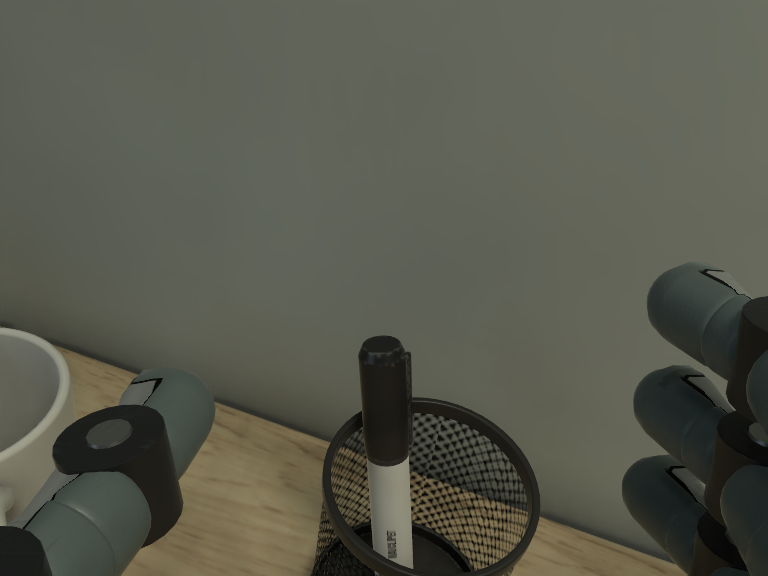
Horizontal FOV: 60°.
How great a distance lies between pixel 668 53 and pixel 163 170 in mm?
221

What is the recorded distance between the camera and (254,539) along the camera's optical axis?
0.33 m

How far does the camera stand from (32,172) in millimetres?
342

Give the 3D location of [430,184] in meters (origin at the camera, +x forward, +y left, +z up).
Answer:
(0.276, -0.019, 0.043)

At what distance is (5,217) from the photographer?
1.204ft

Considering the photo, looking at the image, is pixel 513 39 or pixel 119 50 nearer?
pixel 513 39

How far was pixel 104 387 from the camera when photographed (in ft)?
1.28

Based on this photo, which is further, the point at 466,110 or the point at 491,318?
the point at 491,318

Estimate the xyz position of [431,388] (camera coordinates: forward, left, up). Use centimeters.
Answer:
(33.8, -2.4, -5.1)

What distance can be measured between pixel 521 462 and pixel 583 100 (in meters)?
0.14

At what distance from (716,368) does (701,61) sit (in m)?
0.16

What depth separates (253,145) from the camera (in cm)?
29.2

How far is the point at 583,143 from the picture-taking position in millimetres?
247

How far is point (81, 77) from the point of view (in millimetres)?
301

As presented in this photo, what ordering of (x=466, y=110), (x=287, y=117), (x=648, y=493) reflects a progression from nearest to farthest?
(x=648, y=493), (x=466, y=110), (x=287, y=117)

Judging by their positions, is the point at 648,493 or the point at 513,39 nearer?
the point at 648,493

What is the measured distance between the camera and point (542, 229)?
0.890 feet

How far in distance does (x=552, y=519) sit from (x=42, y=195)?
322 mm

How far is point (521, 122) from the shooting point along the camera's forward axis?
250mm

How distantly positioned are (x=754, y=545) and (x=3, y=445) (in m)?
0.33

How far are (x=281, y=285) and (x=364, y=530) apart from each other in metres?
0.13

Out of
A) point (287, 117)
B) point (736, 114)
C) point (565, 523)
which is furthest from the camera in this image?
point (565, 523)

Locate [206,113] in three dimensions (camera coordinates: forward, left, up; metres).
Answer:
(0.291, 0.077, 0.076)
